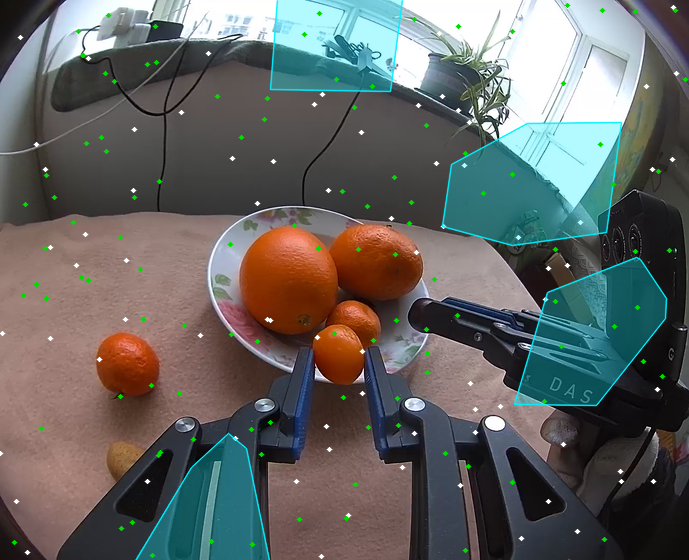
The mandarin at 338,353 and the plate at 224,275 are 11 cm apart.
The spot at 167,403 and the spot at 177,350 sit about 4 cm from each other.
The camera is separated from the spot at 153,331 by 15 cm.
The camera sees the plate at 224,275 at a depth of 17 cm.
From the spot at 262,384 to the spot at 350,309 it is 7 cm.
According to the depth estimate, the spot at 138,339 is 11 cm from the camera.
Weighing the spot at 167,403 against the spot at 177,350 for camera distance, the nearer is the spot at 167,403.
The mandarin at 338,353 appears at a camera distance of 11 cm.
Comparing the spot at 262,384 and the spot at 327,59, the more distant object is the spot at 327,59.
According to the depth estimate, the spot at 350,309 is 16 cm from the camera.
